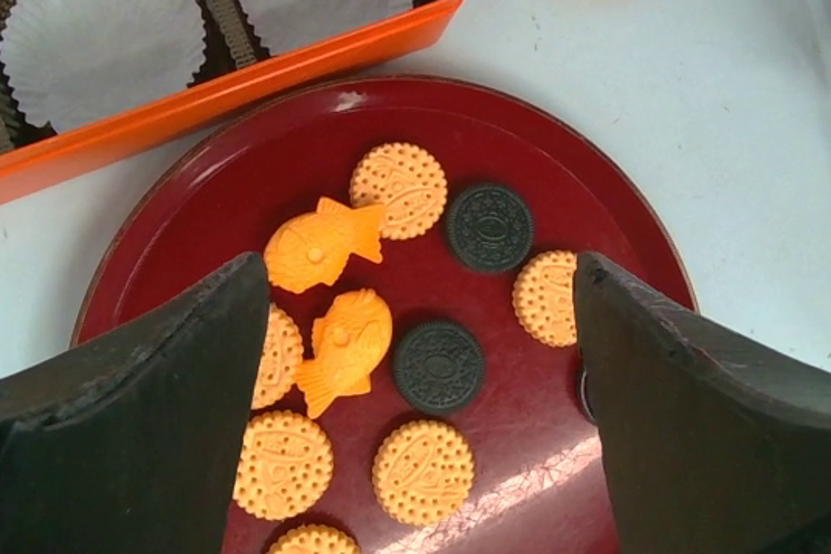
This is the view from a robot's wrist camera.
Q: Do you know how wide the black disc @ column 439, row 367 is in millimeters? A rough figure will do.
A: 45 mm.
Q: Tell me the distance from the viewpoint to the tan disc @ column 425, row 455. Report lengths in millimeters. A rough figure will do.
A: 315 mm.
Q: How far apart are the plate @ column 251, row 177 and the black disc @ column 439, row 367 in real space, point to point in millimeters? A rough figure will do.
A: 129 mm.
